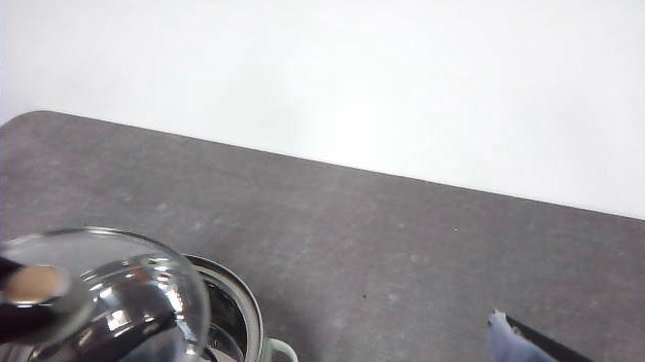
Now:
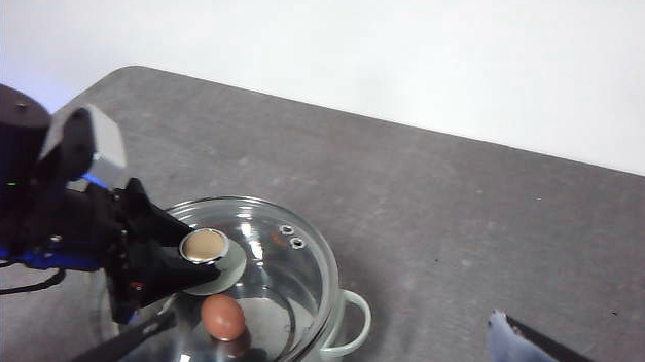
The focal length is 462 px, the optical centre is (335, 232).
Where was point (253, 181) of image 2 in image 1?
[173, 227]
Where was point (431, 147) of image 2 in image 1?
[353, 184]
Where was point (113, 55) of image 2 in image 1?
[16, 100]
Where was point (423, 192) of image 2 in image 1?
[347, 229]
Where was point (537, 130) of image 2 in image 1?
[449, 164]
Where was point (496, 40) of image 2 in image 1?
[404, 83]
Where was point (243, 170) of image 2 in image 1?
[162, 216]
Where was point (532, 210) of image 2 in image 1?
[450, 240]
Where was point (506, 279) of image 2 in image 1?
[431, 310]
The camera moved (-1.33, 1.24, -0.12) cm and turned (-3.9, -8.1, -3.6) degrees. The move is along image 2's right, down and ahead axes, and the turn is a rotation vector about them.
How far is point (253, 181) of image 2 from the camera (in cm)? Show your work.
In image 1: (173, 227)
Lens distortion: small
Corrected for the turn = (173, 227) rotated by (3.9, 8.1, 3.6) degrees = (244, 188)
Parallax in x = 244 − 253 = -9 px, too small to triangulate
Depth ≈ 76.5 cm
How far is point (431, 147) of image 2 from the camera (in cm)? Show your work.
In image 1: (353, 184)
Lens distortion: small
Corrected for the turn = (353, 184) rotated by (3.9, 8.1, 3.6) degrees = (424, 154)
Parallax in x = 424 − 431 = -7 px, too small to triangulate
Depth ≈ 81.3 cm
